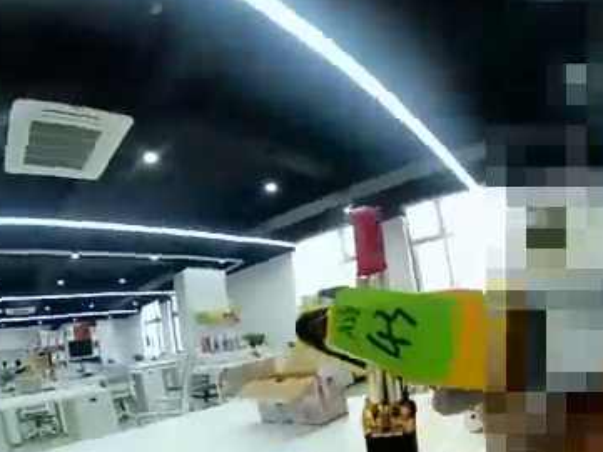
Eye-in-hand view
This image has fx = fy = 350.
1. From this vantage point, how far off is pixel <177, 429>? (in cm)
Maybe 94.3 cm.
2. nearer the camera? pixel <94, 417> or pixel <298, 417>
That's pixel <298, 417>.
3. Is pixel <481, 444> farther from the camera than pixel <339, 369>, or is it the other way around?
Pixel <339, 369>, it's more distant.
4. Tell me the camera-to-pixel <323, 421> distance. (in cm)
It's 78.1 cm away.
